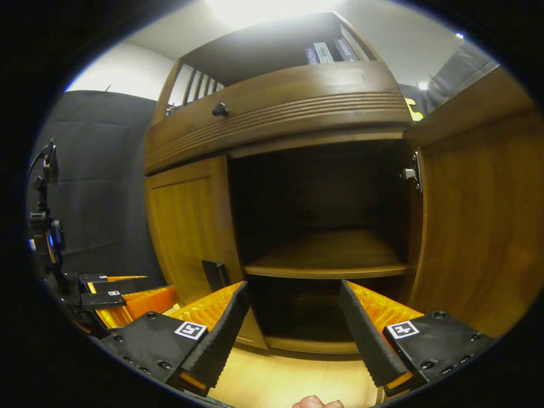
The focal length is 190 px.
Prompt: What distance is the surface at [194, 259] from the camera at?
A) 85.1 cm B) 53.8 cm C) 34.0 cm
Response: C

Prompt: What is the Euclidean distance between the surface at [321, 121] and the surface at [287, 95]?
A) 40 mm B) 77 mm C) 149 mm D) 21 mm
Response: B

